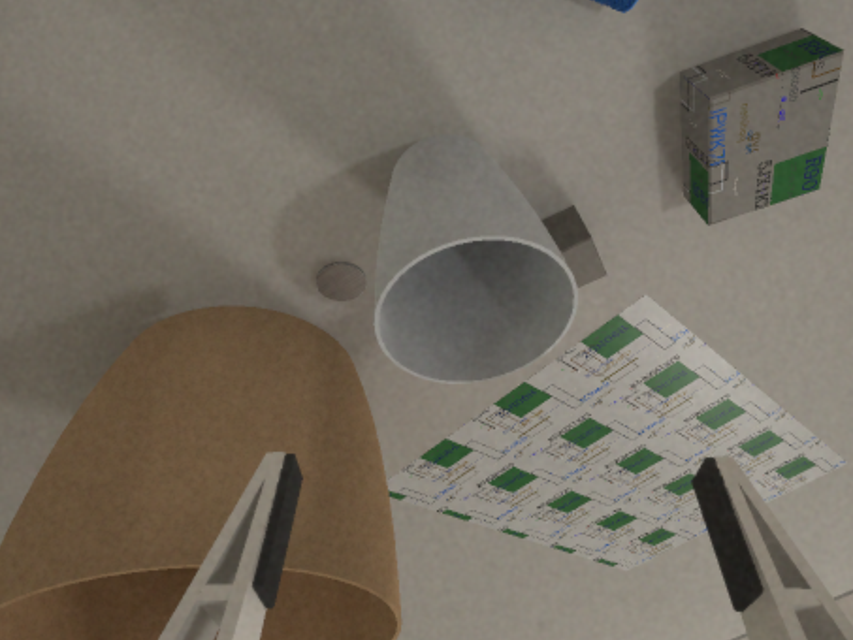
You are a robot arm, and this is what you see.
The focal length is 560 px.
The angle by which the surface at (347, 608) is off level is 88°.
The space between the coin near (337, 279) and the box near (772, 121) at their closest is 14 centimeters.
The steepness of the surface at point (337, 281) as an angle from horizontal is 0°.
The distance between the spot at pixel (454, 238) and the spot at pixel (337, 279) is 11 centimeters.
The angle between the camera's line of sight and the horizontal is 44°.
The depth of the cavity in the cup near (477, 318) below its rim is 7 centimeters.
